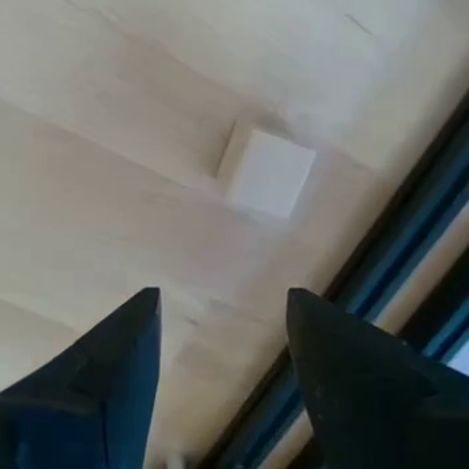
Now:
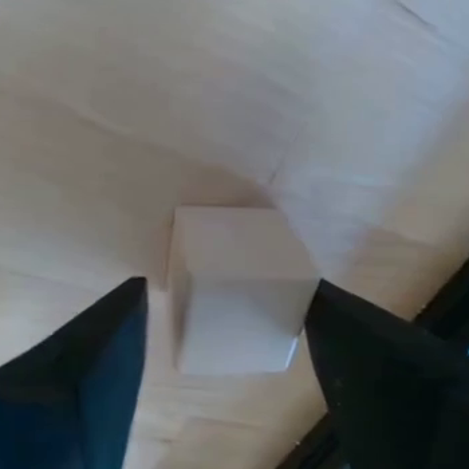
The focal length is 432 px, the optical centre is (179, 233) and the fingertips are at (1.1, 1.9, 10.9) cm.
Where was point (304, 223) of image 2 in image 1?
[297, 141]
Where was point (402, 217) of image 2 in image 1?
[354, 144]
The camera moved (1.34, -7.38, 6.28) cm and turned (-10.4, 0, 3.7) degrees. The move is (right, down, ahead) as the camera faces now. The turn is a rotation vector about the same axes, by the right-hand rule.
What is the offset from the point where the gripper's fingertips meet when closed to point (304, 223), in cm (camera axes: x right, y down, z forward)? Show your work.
Match in image 1: (297, 141)
Lens distortion: small
Without the rotation = (297, 141) rotated by (10.4, 0, -3.7) degrees = (295, 47)
Shift in y = 47 - 223 = -176 px
Pixels from centre = 47 - 233 = -186 px
Depth = (focal length * move down - pixels from centre * move ahead) / shift = (432 * (-7.38) - (-186) * 6.28) / (-176) = (-3188.16 - (-1168.08)) / (-176) = -2020.08 / (-176) = 11.5 cm
Right of the camera = (x - centre x) * depth / focal length = (304 - 179) * 11.5 / 432 = 3.3 cm
Down from the camera = (y - centre y) * depth / focal length = (223 - 233) * 11.5 / 432 = -0.3 cm
Offset = (right, down, depth) - fingertips = (3.3, -0.3, 11.5) - (1.1, 1.9, 10.9) = (2.2, -2.2, 0.6) cm
Between the fingers? maybe
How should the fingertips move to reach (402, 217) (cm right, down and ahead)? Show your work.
Match in image 1: (354, 144)
Lens distortion: small
Without the rotation = (354, 144) rotated by (10.4, 0, -3.7) degrees = (355, 46)
Shift in y = 46 - 217 = -171 px
Pixels from centre = 46 - 233 = -187 px
Depth = (focal length * move down - pixels from centre * move ahead) / shift = (432 * (-7.38) - (-187) * 6.28) / (-171) = (-3188.16 - (-1174.36)) / (-171) = -2013.8 / (-171) = 11.8 cm
Right of the camera = (x - centre x) * depth / focal length = (402 - 179) * 11.8 / 432 = 6.1 cm
Down from the camera = (y - centre y) * depth / focal length = (217 - 233) * 11.8 / 432 = -0.4 cm
Offset = (right, down, depth) - fingertips = (6.1, -0.4, 11.8) - (1.1, 1.9, 10.9) = (5.0, -2.3, 0.9) cm
Between the fingers? no
